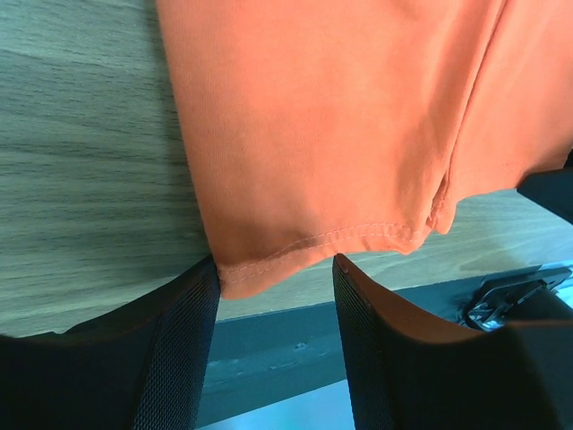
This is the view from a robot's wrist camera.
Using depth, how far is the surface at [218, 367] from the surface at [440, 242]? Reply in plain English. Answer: That's roughly 0.166m.
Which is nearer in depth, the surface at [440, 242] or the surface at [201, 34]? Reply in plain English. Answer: The surface at [201, 34] is in front.
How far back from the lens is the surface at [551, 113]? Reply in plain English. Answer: Roughly 0.176m from the viewpoint.
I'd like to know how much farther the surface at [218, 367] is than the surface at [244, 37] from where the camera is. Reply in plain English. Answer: That's about 0.124m.
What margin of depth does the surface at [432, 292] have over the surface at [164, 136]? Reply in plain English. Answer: Around 0.186m deeper.
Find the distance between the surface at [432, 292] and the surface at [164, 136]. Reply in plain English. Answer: The distance is about 0.258m.
